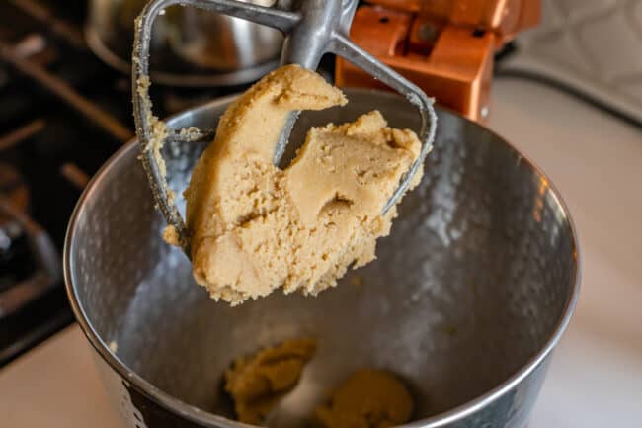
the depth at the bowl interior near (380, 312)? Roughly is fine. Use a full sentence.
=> The bowl interior near (380, 312) appears at a camera distance of 21 in.
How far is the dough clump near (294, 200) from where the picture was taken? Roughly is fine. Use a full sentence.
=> The dough clump near (294, 200) appears at a camera distance of 16 in.
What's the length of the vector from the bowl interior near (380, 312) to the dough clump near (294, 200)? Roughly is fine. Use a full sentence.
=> The 3D distance between the bowl interior near (380, 312) and the dough clump near (294, 200) comes to 6 in.
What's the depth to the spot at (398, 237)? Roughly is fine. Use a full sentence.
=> Relative to the camera, the spot at (398, 237) sits at a depth of 21 in.
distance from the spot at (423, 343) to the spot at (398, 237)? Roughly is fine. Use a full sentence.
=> Between the spot at (423, 343) and the spot at (398, 237), the distance is 2 in.
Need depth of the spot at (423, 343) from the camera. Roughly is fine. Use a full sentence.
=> Seen from the camera, the spot at (423, 343) lies at a depth of 21 in.
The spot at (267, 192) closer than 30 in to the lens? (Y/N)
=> Y
